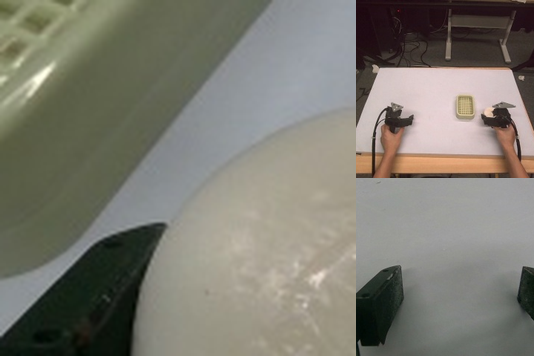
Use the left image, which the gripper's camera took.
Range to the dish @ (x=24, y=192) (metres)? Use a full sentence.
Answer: Looking through the camera, the dish @ (x=24, y=192) is about 0.120 m away.
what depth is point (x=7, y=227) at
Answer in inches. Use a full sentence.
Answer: The distance from the camera to point (x=7, y=227) is 4.8 in.
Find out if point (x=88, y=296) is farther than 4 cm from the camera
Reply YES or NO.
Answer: YES.
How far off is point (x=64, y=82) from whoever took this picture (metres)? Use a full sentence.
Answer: The distance from the camera to point (x=64, y=82) is 0.118 m.
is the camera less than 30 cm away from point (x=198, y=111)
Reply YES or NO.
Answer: YES.
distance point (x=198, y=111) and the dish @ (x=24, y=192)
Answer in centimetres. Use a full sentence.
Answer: The dish @ (x=24, y=192) lies at a distance from point (x=198, y=111) of about 4.6 cm.
